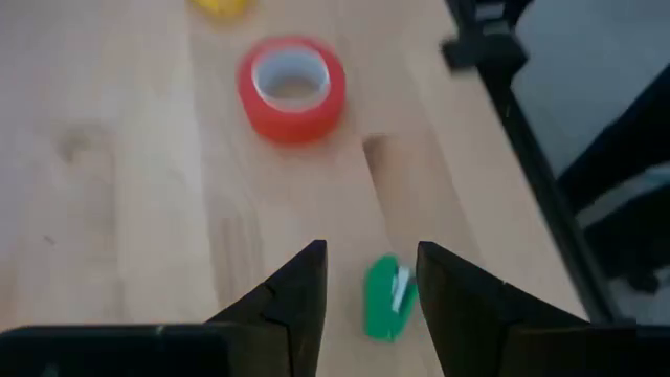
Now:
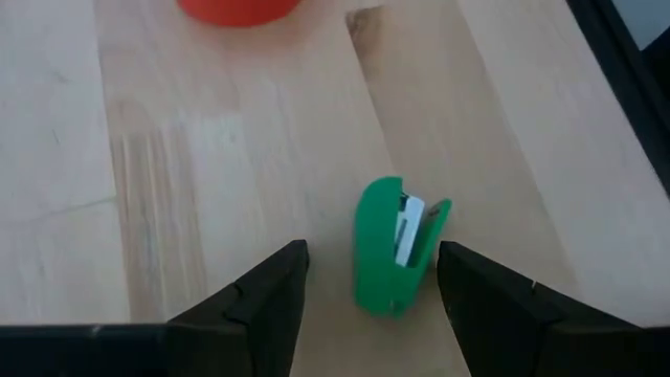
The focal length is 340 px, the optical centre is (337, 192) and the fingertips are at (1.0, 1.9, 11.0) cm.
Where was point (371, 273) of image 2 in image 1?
[375, 314]
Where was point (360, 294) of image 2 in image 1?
[368, 328]
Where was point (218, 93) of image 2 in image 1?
[277, 190]
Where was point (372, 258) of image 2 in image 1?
[376, 304]
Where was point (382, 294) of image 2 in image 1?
[383, 327]
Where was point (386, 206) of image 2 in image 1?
[386, 272]
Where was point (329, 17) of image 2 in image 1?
[351, 141]
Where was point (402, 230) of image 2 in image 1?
[396, 287]
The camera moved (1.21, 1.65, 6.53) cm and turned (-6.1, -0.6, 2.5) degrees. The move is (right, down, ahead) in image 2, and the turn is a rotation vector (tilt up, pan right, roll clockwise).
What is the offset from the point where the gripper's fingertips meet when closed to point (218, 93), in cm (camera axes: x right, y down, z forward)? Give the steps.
Same point in image 1: (277, 190)
Lens distortion: small
Corrected for the turn = (277, 190) rotated by (6.1, 0.6, -2.5) degrees = (280, 156)
Parallax in y = 156 - 93 = 63 px
Pixels from centre = 156 - 192 = -36 px
Depth = (focal length × move down - pixels from centre × move ahead) / parallax = (340 × 1.65 - (-36) × 6.53) / 63 = (561 - (-235.08)) / 63 = 796.08 / 63 = 12.6 cm
Right of the camera = (x - centre x) × depth / focal length = (218 - 337) × 12.6 / 340 = -4.4 cm
Down from the camera = (y - centre y) × depth / focal length = (93 - 192) × 12.6 / 340 = -3.7 cm
Offset = (right, down, depth) - fingertips = (-4.4, -3.7, 12.6) - (1.0, 1.9, 11.0) = (-5.4, -5.6, 1.6) cm
Between the fingers? no
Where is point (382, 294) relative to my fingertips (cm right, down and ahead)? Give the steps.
Same point in image 1: (383, 327)
Lens distortion: small
Corrected for the turn = (383, 327) rotated by (6.1, 0.6, -2.5) degrees = (390, 285)
Parallax in y = 285 - 294 = -9 px, too small to triangulate
Depth by eye ≈ 9.4 cm
Right of the camera = (x - centre x) × depth / focal length = (382 - 337) × 9.4 / 340 = 1.2 cm
Down from the camera = (y - centre y) × depth / focal length = (294 - 192) × 9.4 / 340 = 2.8 cm
Offset = (right, down, depth) - fingertips = (1.2, 2.8, 9.4) - (1.0, 1.9, 11.0) = (0.2, 0.9, -1.6) cm
Between the fingers? yes
